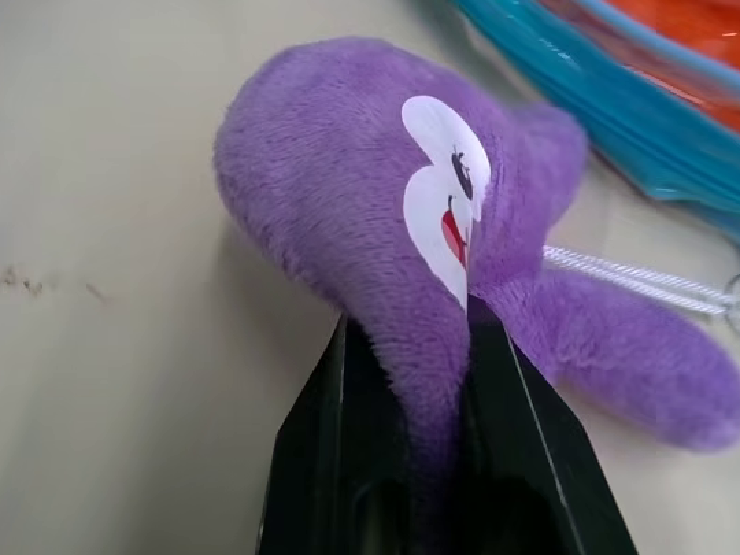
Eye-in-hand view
Question: Could you estimate how far pixel (499, 395) is from the camera?
A: 2.4 inches B: 0.6 inches C: 1.2 inches
Answer: A

Question: If I drew a straight line from pixel (489, 387) to pixel (170, 344), how long would it be?
A: 6.2 inches B: 3.2 inches
Answer: B

Question: i need the depth for pixel (448, 314)
A: 5.5 inches B: 2.6 inches
Answer: B

Question: Which one is more in the foreground, pixel (285, 204) or pixel (170, 344)?
A: pixel (285, 204) B: pixel (170, 344)
Answer: A

Question: Does pixel (489, 387) appear closer to the camera than pixel (628, 407) in this picture?
A: Yes B: No
Answer: A

Question: does pixel (418, 506) exceed 6 inches in distance from the camera
A: No B: Yes
Answer: A

